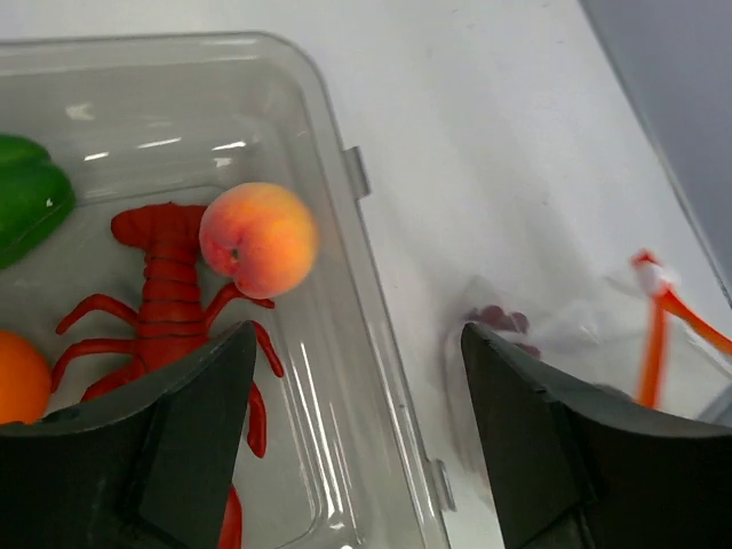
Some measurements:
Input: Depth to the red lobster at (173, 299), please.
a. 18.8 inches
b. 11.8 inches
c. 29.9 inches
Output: b.
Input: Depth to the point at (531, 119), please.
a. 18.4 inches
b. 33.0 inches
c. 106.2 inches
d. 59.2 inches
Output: a.
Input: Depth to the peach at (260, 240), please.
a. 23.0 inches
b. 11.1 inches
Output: b.
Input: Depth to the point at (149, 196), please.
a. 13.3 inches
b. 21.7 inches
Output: a.
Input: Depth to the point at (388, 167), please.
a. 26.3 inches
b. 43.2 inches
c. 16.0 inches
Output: c.
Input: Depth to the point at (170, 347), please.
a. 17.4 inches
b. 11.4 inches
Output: b.
